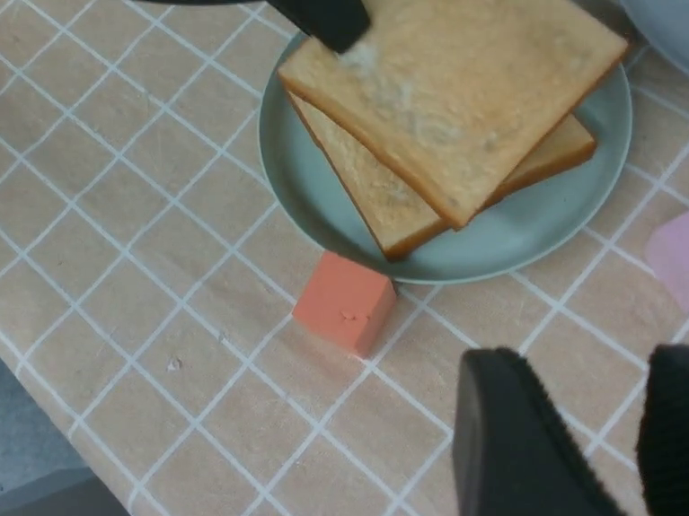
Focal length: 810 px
Question: How about the orange-red block, does it exceed 3.1 centimetres across?
A) No B) Yes
Answer: B)

Question: Next, the distance between the worktop @ (66, 235) and the mint-green plate @ (516, 235).
A) 24 centimetres B) 48 centimetres
Answer: A)

Question: How do the orange-red block and the worktop compare, which is closer to the camera?
A) the worktop B) the orange-red block
Answer: B)

